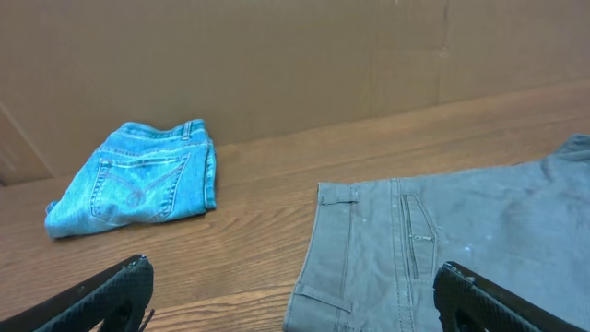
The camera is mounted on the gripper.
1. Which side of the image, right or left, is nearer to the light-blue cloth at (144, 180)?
Left
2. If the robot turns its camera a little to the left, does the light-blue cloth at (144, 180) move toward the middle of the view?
Yes
